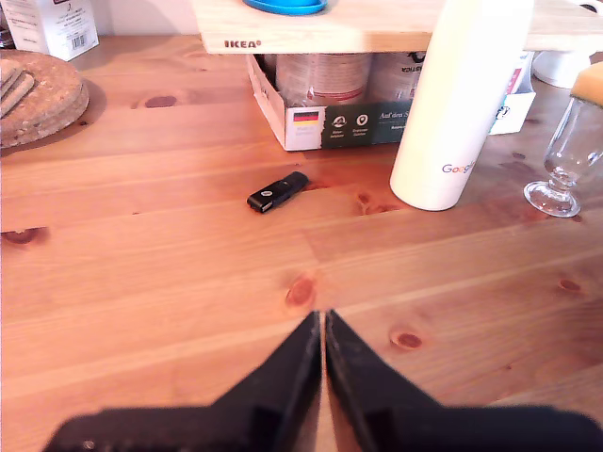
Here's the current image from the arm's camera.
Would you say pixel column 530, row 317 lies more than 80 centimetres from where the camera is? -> Nope.
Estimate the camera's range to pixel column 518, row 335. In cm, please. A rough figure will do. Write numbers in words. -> Thirty-two centimetres.
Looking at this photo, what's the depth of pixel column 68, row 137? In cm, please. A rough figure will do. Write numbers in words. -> Forty-four centimetres.
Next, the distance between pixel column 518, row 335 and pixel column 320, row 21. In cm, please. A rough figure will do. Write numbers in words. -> Twenty-nine centimetres.
